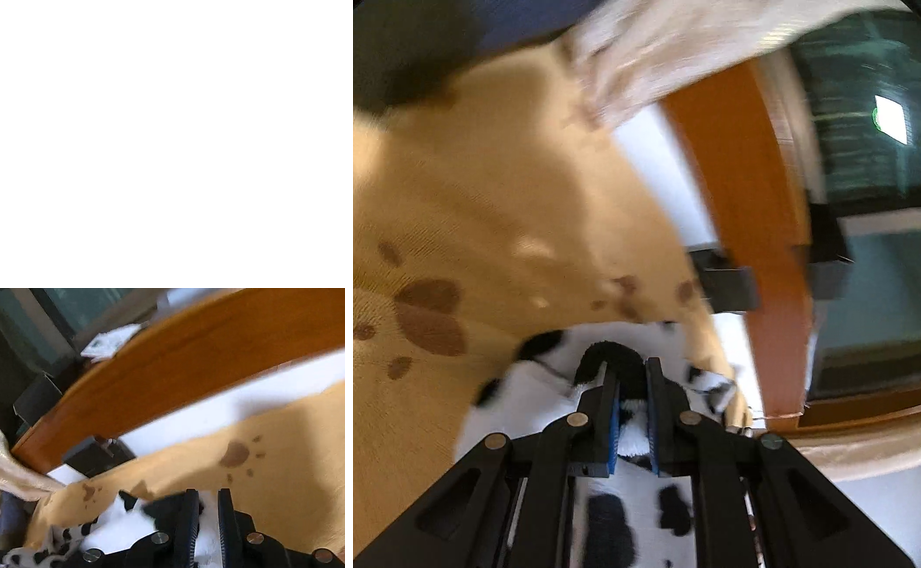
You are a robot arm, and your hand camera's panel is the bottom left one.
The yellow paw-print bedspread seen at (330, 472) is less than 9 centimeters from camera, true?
nope
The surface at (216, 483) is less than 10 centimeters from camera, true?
nope
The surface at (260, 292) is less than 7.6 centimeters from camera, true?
nope
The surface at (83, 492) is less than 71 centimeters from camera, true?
yep
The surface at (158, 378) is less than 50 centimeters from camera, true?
yep
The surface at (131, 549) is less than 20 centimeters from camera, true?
yep
